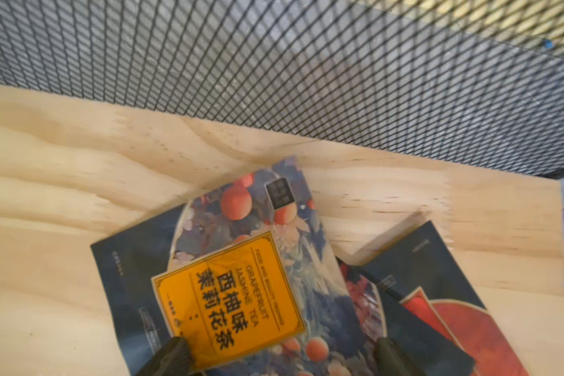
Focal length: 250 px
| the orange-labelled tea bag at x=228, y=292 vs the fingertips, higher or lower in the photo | Higher |
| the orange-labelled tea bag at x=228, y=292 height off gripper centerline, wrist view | Up 1.6cm |
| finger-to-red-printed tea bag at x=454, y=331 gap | 7.5cm |
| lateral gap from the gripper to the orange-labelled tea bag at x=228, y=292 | Left 1.9cm |
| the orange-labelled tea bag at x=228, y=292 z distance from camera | 9.9cm |
